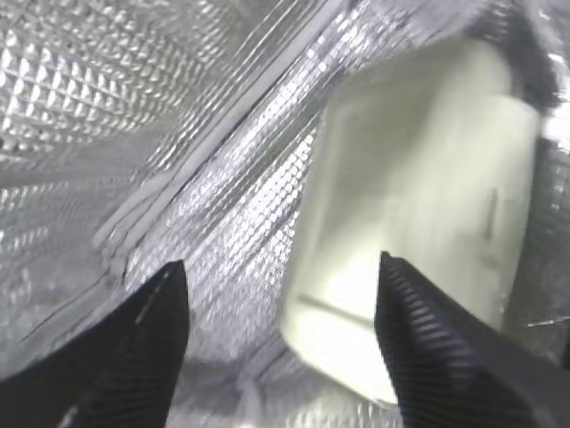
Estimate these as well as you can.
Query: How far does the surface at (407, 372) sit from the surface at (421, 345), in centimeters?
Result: Around 1.3 centimeters.
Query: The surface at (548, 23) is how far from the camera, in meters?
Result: Around 0.227 meters.
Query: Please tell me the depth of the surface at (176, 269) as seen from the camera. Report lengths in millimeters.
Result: I'd say 109 millimeters.
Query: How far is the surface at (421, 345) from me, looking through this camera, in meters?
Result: Around 0.089 meters.
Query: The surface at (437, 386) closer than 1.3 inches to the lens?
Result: no
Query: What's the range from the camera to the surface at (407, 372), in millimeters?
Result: Its depth is about 98 millimeters.
